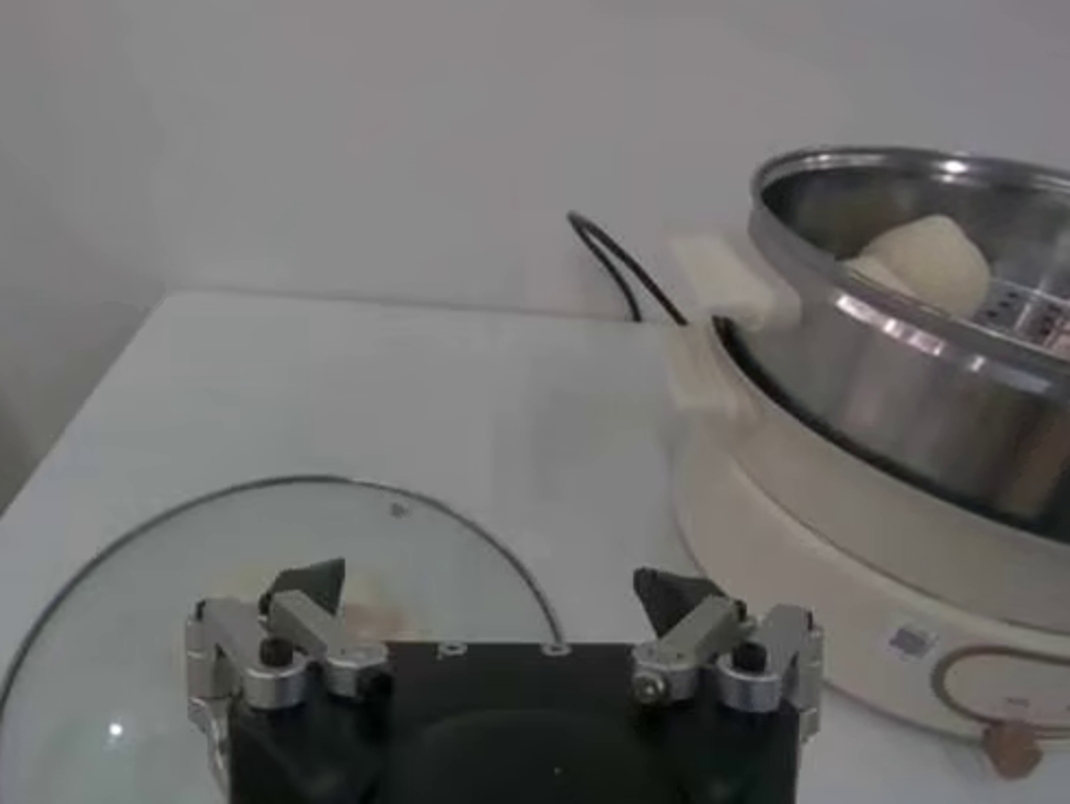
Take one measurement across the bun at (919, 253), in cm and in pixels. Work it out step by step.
Physical size: about 7.0 cm
Endpoints: (879, 235), (990, 285)
Size in pixels = sqrt((990 - 879)^2 + (285 - 235)^2) = 122 px
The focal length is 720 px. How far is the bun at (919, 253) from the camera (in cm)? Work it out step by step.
Distance = focal length * physical size / size in pixels = 720 * 7.0 / 122 = 41.3 cm
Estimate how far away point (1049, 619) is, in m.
0.32
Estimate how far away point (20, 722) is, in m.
0.34
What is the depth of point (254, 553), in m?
0.43
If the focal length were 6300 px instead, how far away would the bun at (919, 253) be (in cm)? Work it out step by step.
Distance = focal length * physical size / size in pixels = 6300 * 7.0 / 122 = 361.5 cm
